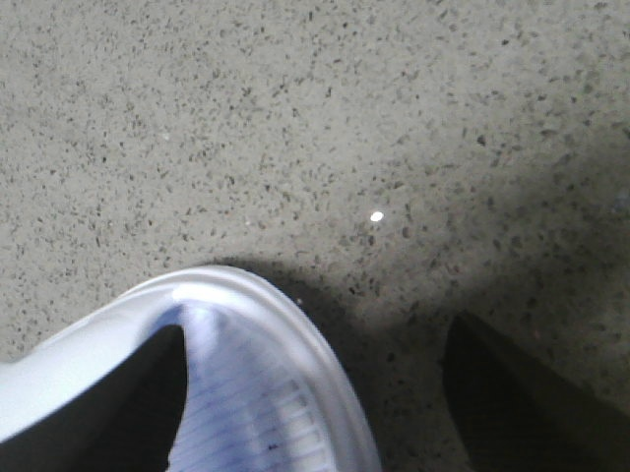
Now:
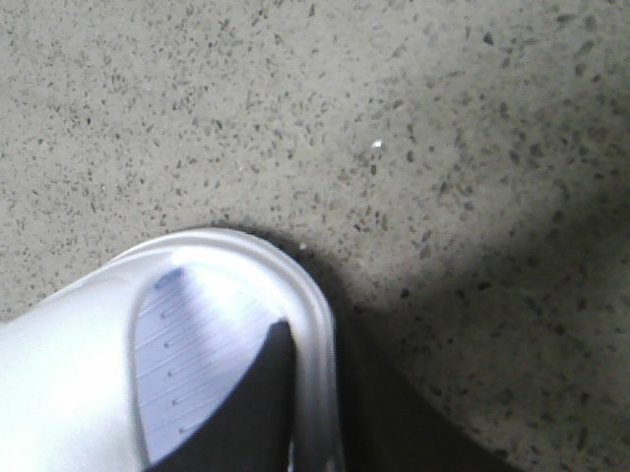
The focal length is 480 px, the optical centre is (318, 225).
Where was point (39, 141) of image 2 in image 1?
[52, 171]
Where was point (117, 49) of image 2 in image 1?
[141, 98]
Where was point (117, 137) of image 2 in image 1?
[131, 178]
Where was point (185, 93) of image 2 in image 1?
[202, 148]
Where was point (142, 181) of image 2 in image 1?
[150, 222]
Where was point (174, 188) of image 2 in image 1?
[181, 233]
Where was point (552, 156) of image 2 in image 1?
[530, 249]
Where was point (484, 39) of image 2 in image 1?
[478, 140]
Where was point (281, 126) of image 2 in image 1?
[289, 189]
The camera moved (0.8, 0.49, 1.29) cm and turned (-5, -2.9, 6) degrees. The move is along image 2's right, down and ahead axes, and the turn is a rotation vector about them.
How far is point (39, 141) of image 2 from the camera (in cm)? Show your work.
Same point in image 1: (52, 171)
Lens distortion: small
Corrected for the turn = (52, 171) rotated by (5, 2.9, -6) degrees = (74, 157)
Disparity in x = 74 − 39 = 35 px
Pixels from centre = 74 − 318 = -244 px
Depth = (focal length × move right − pixels from centre × move ahead) / disparity = (480 × 0.8 − (-244) × 1.29) / 35 = (384 − (-314.76)) / 35 = 698.76 / 35 = 20.0 cm
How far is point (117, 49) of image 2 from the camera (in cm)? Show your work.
Same point in image 1: (141, 98)
Lens distortion: small
Corrected for the turn = (141, 98) rotated by (5, 2.9, -6) degrees = (149, 73)
Disparity in x = 149 − 117 = 32 px
Pixels from centre = 149 − 318 = -169 px
Depth = (focal length × move right − pixels from centre × move ahead) / disparity = (480 × 0.8 − (-169) × 1.29) / 32 = (384 − (-218.01)) / 32 = 602.01 / 32 = 18.8 cm
